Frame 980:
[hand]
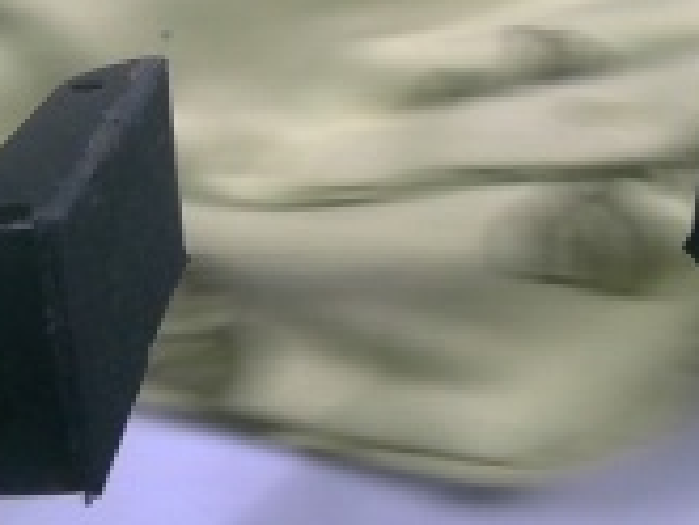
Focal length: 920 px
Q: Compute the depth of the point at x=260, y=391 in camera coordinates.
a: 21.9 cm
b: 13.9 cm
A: b
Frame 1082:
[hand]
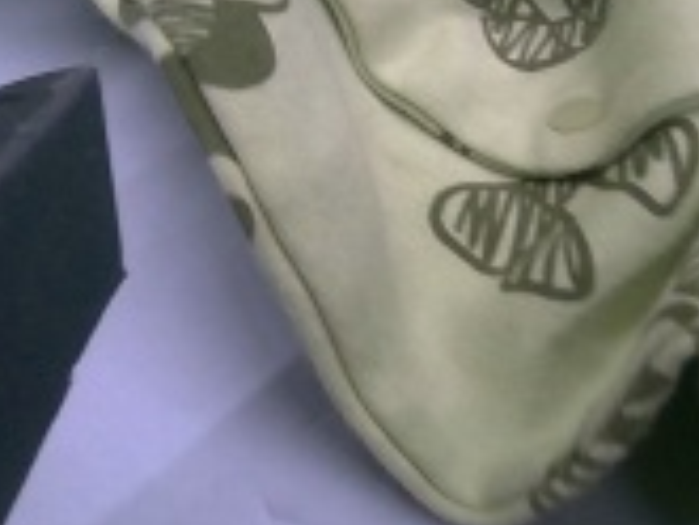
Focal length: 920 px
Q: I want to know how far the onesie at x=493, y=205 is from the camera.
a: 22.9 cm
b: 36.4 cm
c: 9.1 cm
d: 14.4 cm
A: d
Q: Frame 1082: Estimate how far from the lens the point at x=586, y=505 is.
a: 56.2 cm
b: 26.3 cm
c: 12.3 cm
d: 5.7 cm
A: c
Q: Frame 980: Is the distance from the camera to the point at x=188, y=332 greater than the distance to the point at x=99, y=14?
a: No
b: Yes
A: a
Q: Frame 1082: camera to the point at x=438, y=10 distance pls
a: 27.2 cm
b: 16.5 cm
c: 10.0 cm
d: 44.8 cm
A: b
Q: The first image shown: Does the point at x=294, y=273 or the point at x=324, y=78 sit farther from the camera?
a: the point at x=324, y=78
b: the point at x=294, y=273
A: a
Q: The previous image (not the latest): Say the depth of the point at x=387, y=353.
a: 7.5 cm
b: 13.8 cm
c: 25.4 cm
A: b
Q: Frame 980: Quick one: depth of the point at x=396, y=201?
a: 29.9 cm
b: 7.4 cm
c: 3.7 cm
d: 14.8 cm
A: d
